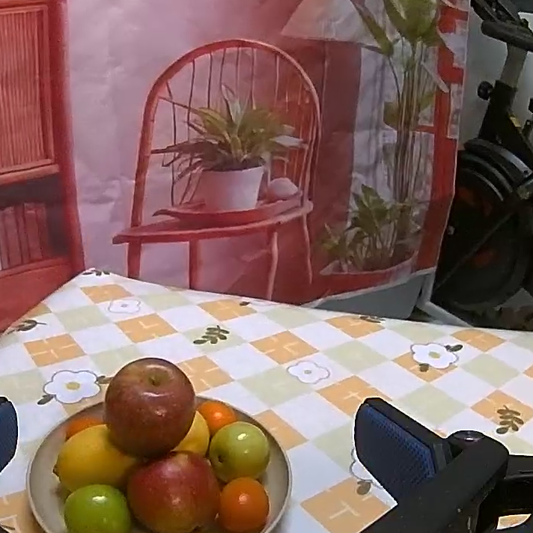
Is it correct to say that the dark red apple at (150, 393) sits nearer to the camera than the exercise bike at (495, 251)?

yes

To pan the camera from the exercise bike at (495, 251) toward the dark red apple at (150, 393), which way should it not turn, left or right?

right

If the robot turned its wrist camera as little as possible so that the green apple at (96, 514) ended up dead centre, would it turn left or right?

left

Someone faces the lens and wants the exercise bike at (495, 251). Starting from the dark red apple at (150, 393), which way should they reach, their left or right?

left

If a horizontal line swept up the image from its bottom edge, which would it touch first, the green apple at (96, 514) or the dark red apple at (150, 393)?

the green apple

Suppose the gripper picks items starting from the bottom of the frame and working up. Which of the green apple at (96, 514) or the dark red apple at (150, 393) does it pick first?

the green apple

